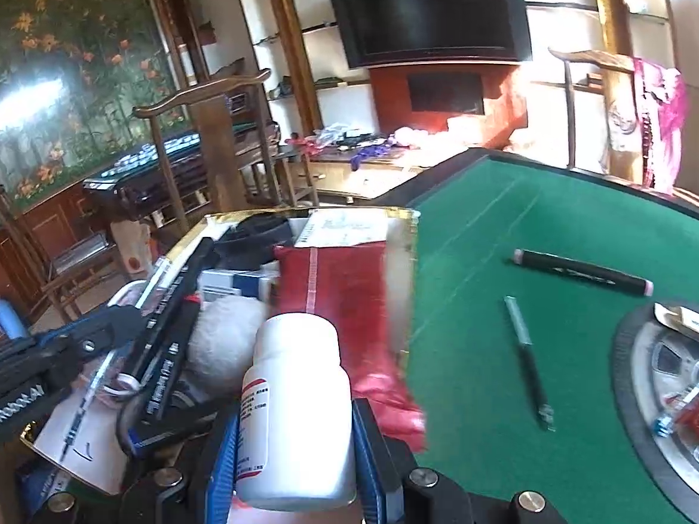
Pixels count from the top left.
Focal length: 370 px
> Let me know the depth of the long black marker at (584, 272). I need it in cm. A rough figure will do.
26 centimetres
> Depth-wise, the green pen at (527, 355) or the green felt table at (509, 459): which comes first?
the green felt table
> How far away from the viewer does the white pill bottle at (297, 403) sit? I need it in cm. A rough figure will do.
10 centimetres
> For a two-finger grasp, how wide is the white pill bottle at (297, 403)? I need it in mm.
33 millimetres
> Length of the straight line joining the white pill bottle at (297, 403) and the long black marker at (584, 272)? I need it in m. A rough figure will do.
0.31 metres
